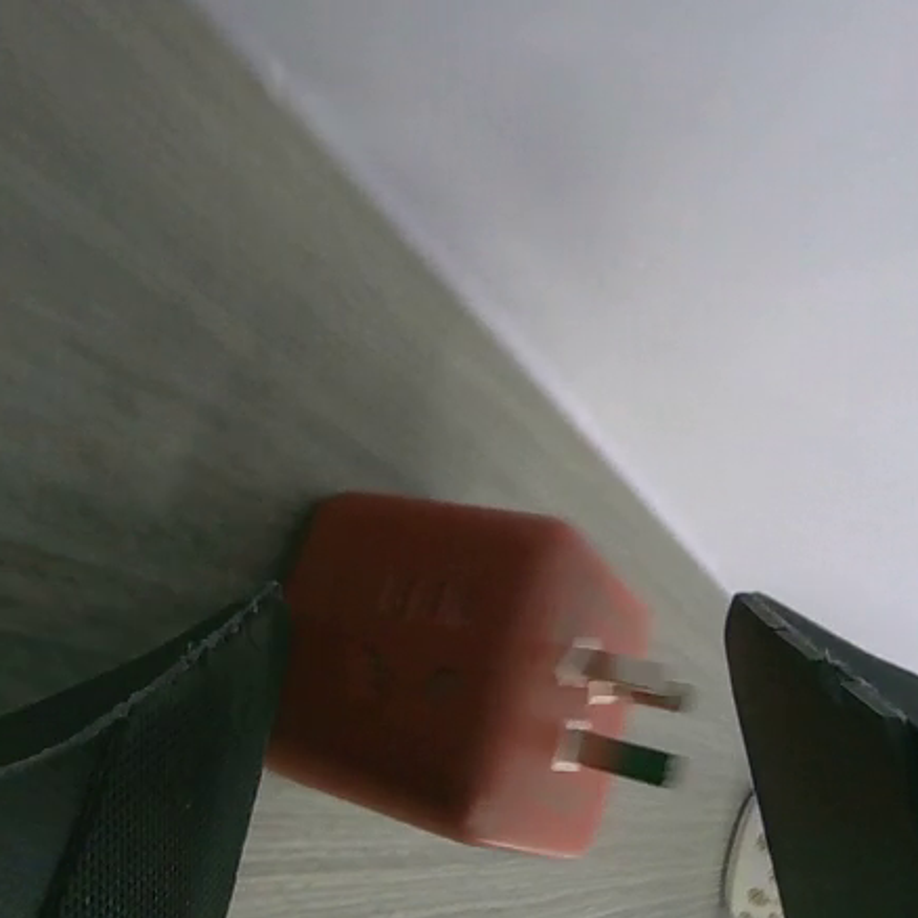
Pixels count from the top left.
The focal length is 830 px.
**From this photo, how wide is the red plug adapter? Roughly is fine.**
~7 cm.

